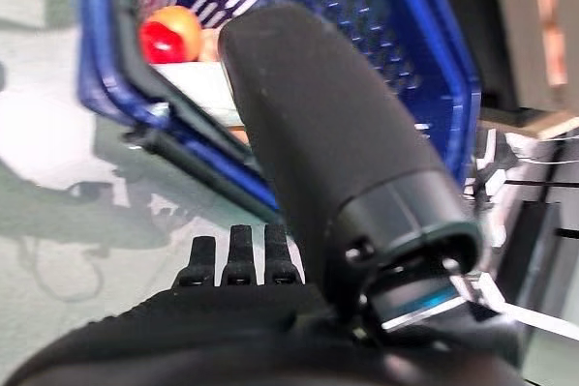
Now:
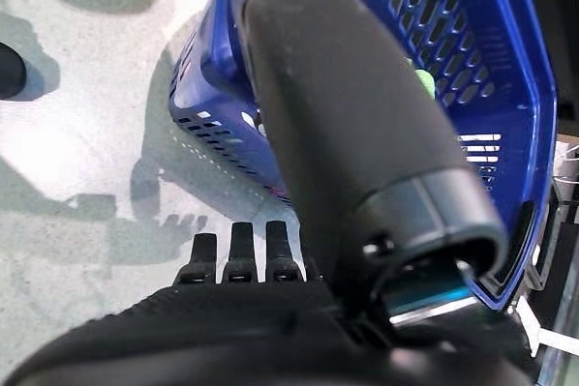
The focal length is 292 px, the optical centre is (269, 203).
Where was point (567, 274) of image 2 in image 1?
[533, 249]
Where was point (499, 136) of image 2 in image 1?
[428, 125]
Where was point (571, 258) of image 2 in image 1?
[537, 235]
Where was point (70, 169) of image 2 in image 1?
[23, 165]
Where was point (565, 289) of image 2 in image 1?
[531, 263]
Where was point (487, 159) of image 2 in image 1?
hidden
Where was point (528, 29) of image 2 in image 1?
[442, 24]
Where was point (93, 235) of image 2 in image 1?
[50, 226]
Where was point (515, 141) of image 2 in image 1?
[440, 127]
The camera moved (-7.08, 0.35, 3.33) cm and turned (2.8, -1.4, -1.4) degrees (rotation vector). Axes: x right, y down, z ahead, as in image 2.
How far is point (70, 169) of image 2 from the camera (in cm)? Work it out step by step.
Same point in image 1: (23, 165)
Lens distortion: small
Without the rotation = (23, 165) rotated by (-2.8, 1.4, 1.4) degrees = (37, 174)
Shift in x = 37 - 70 = -33 px
Pixels from centre = 37 - 269 = -232 px
Depth = (focal length * move right - pixels from centre * move ahead) / shift = (292 * (-7.08) - (-232) * 3.33) / (-33) = (-2067.36 - (-772.56)) / (-33) = -1294.8 / (-33) = 39.2 cm
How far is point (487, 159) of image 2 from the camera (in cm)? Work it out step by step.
Same point in image 1: hidden, so can't triangulate
Estimated depth ~ 41.0 cm
